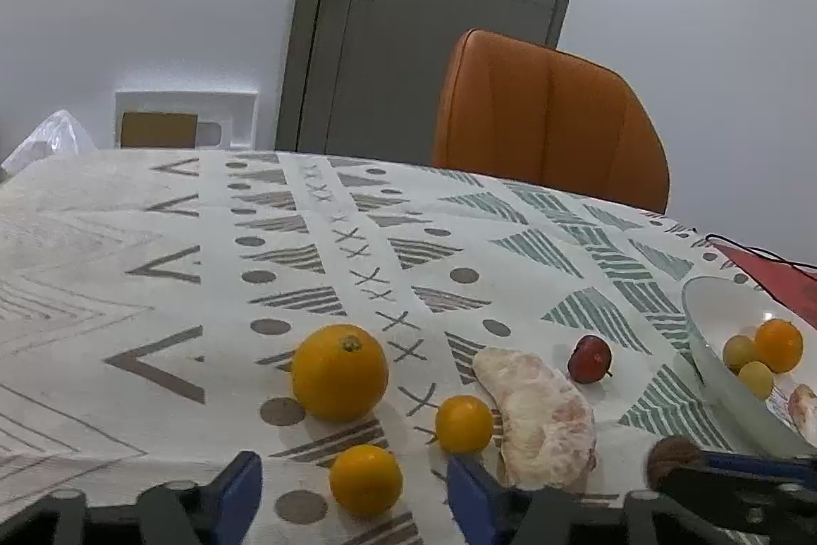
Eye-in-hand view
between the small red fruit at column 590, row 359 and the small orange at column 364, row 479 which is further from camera The small red fruit.
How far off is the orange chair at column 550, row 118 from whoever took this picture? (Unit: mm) 764 mm.
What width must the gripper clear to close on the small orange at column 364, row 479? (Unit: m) 0.025 m.
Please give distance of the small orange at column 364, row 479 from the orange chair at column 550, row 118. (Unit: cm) 78.5 cm.
